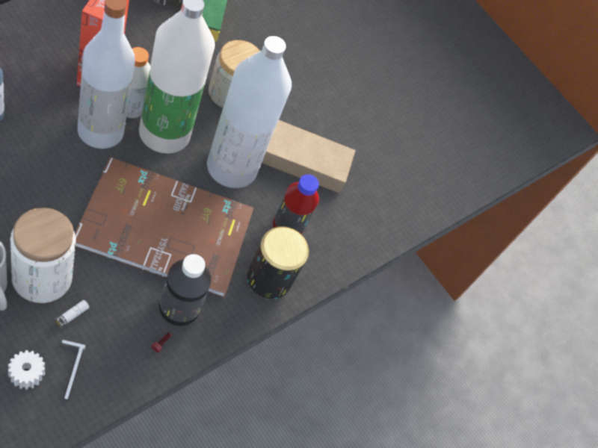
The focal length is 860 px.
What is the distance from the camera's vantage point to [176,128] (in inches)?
55.34

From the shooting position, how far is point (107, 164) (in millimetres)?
1404

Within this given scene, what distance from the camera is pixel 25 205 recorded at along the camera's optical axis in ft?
4.41

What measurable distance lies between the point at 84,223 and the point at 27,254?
192 millimetres

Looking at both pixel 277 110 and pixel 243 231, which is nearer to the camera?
pixel 277 110

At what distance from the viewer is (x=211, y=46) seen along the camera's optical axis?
1.29 m

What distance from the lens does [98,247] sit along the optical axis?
132.5 centimetres

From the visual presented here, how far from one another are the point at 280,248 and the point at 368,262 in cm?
21.8

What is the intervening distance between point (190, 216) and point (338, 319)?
94.3cm

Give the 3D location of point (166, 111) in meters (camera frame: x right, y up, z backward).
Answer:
(-0.210, 0.178, -1.368)

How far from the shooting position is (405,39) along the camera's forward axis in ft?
5.76

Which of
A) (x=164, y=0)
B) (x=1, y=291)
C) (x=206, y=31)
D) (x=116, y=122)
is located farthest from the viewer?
(x=164, y=0)

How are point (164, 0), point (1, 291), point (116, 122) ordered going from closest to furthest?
point (1, 291) → point (116, 122) → point (164, 0)

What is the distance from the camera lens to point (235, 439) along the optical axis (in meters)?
2.02

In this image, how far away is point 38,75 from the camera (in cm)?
147.5

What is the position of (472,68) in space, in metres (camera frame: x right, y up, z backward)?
(0.355, 0.318, -1.765)

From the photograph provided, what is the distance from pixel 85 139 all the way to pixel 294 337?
94.9cm

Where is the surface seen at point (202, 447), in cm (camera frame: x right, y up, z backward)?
(-22.3, -51.6, -199.3)

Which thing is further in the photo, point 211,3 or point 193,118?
point 211,3

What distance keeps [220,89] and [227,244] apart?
29.2cm

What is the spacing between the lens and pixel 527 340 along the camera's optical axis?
238.0 cm

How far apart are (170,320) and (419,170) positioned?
1.843 feet

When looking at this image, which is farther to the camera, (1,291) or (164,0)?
(164,0)
